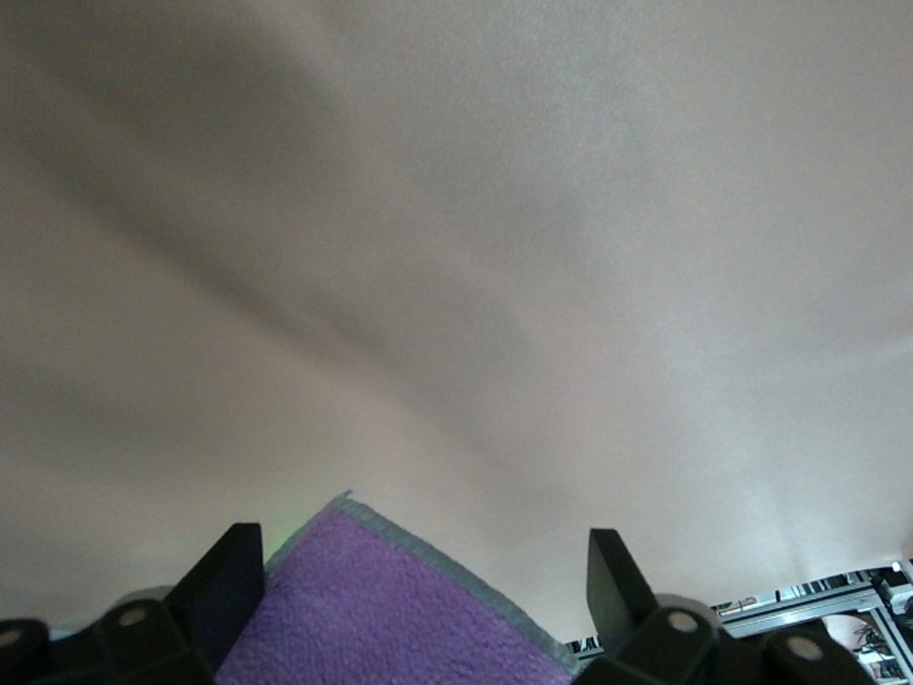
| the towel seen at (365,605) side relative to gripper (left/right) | left |
